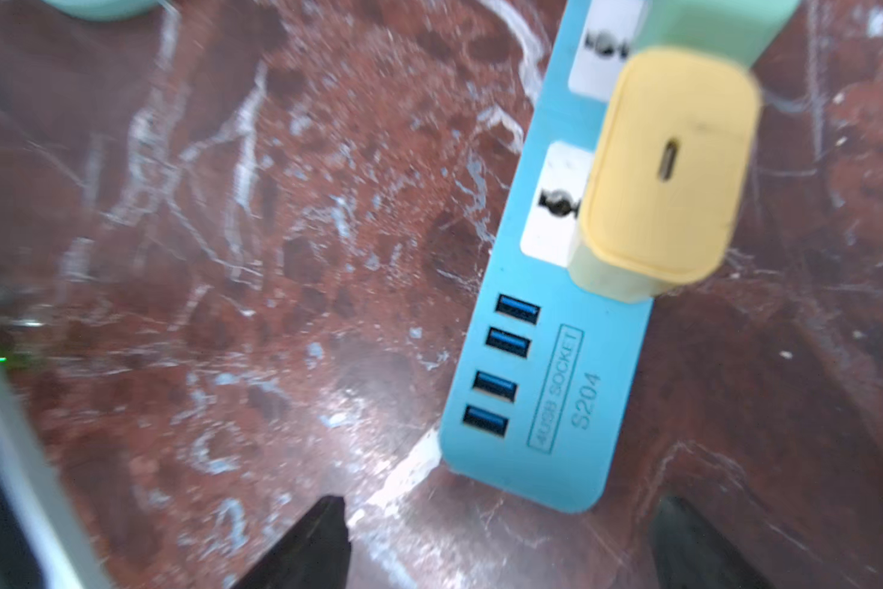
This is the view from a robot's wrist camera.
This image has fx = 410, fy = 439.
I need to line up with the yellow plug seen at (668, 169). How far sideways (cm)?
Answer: right 3.2
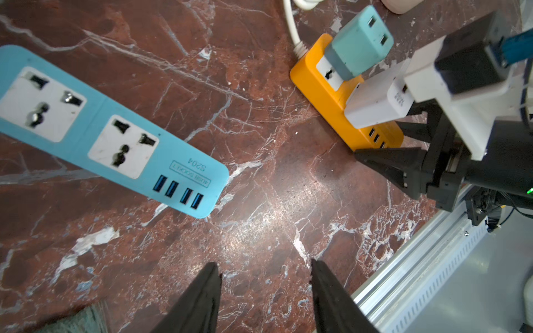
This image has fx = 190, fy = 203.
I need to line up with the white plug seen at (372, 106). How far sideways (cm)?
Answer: right 9.9
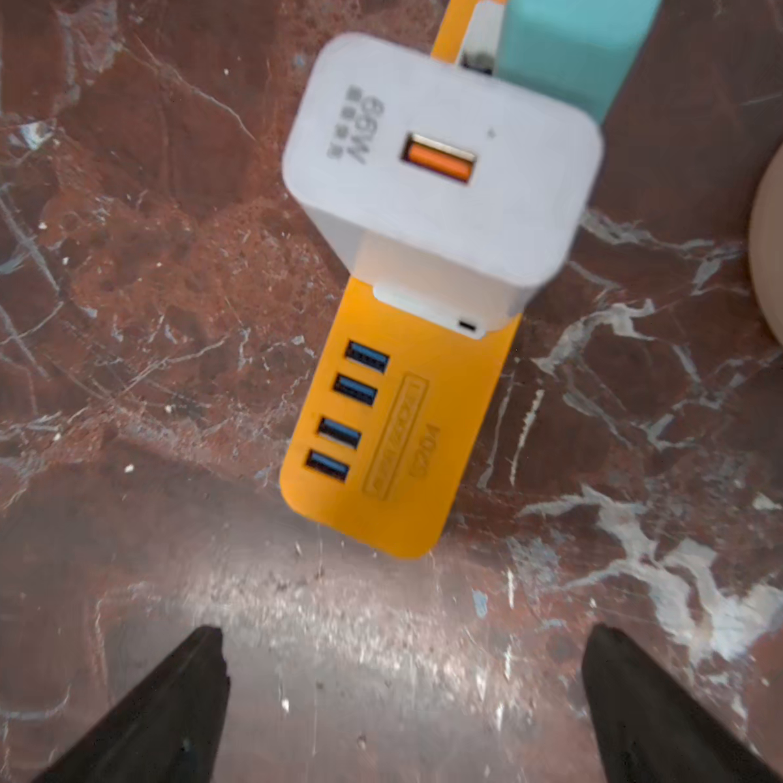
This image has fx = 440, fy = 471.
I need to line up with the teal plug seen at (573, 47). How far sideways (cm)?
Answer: right 3.0
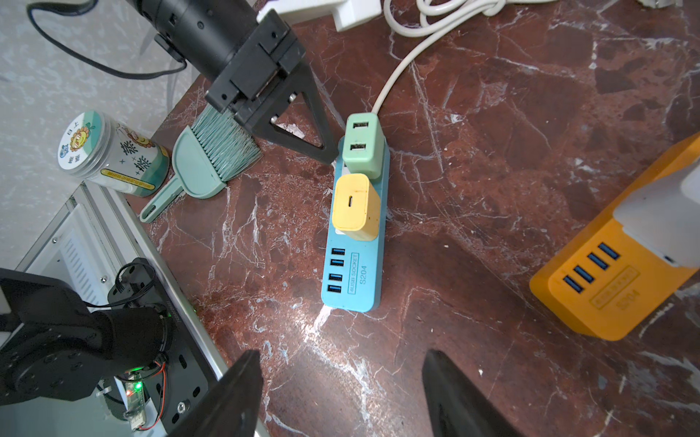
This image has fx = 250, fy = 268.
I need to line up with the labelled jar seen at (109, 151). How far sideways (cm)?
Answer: left 28.6
